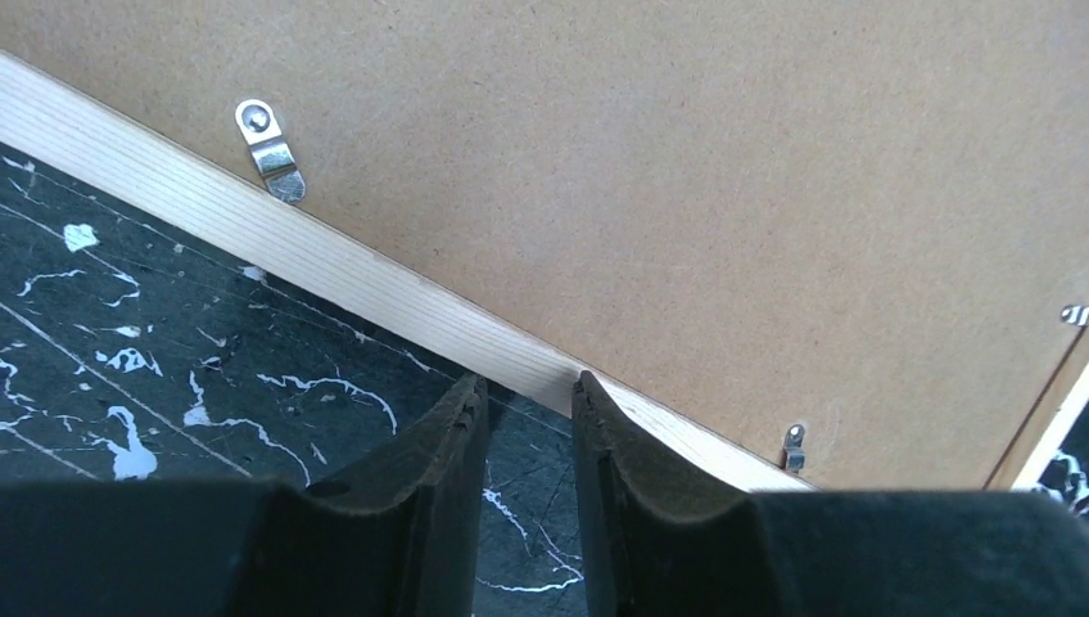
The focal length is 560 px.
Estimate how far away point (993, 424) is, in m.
0.232
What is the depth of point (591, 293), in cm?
15.6
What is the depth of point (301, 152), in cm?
12.4
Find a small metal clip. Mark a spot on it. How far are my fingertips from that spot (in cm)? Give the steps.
Where the fingertips would meet: pixel (525, 380), depth ≈ 14.9 cm
Small metal clip: pixel (254, 118), depth ≈ 12.0 cm
Forward = object depth - fingertip depth = 12.0 - 14.9 = -2.9 cm
Right of the fingertips ≈ -5.8 cm
Down from the fingertips ≈ -6.0 cm
Distance = √(forward² + right² + down²) = √((-2.9)² + (-5.8)² + (-6.0)²) = 8.8 cm
